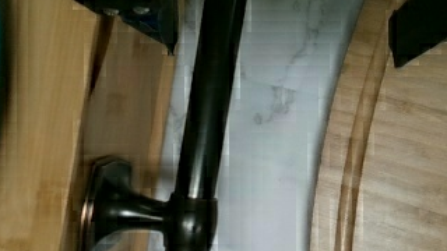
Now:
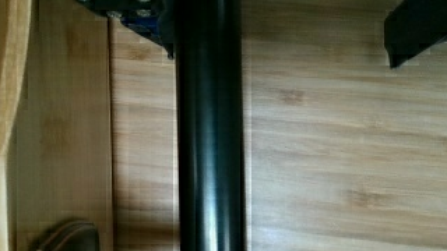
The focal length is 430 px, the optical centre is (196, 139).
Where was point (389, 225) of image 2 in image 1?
out of view
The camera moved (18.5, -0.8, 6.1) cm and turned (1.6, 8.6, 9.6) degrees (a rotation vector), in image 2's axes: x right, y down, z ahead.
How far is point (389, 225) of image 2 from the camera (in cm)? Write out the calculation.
In image 1: out of view, so can't triangulate
Estimated depth ≈ 20.3 cm
